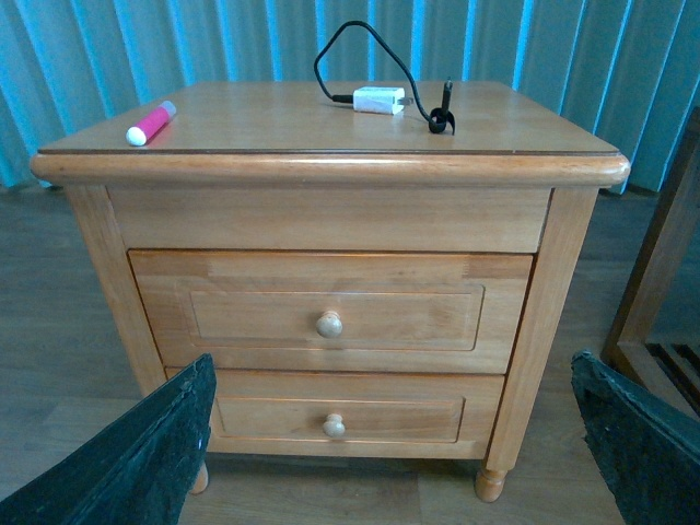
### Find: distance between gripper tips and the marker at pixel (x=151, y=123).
37.0 centimetres

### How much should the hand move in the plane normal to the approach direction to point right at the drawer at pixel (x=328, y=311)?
3.0 centimetres left, 17.8 centimetres down

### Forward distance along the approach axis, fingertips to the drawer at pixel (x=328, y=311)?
26.9 centimetres

